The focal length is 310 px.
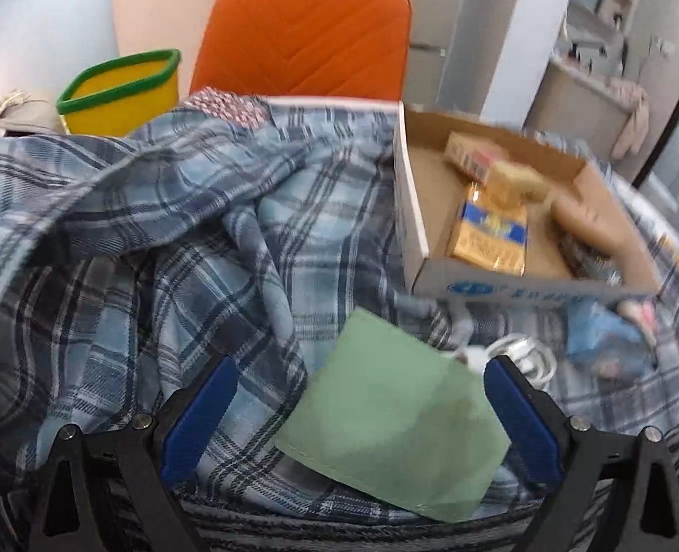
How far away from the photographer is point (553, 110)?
3.194 ft

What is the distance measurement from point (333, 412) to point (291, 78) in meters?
0.47

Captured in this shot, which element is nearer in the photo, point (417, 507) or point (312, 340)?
point (417, 507)

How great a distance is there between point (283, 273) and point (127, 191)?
0.10m

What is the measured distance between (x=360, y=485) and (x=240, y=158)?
0.749 ft

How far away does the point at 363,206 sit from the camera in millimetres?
227

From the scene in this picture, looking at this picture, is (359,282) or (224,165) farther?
(224,165)

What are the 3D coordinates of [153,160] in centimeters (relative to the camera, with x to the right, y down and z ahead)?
(-10.4, -6.3, 13.8)

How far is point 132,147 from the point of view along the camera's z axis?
0.17m

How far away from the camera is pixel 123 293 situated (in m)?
0.14

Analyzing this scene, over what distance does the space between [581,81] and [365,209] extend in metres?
1.43

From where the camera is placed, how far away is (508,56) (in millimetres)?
809

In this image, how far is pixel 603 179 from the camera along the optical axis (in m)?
0.23

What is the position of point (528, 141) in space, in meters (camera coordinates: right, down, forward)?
(0.197, -0.141, 0.254)

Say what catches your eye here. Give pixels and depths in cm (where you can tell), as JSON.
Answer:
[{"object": "box", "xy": [509, 285], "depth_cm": 16.0}, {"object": "green cloth", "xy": [390, 430], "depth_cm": 11.1}, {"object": "plaid shirt", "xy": [170, 246]}]

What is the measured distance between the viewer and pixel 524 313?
0.570ft

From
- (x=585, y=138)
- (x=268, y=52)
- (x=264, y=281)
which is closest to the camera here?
(x=264, y=281)

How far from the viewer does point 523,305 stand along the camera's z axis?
0.18 m
